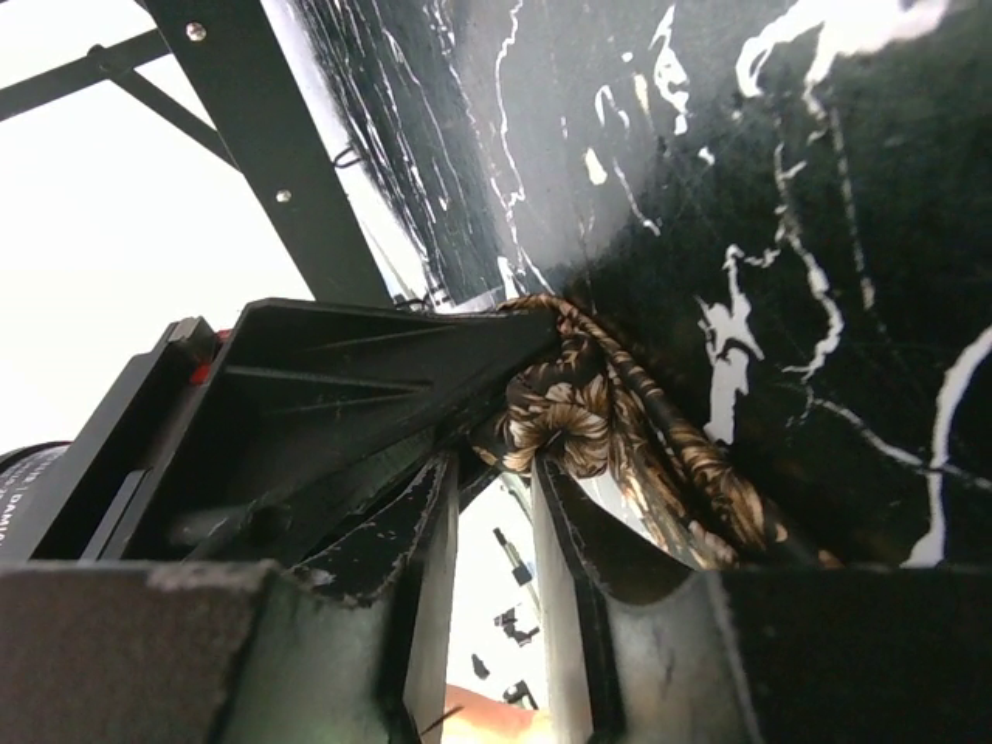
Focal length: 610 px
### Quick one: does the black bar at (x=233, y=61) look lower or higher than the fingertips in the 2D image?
Higher

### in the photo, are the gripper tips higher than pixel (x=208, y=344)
No

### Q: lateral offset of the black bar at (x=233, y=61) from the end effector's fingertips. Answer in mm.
Left: 137 millimeters

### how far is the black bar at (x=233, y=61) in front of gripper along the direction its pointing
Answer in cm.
24.7 centimeters

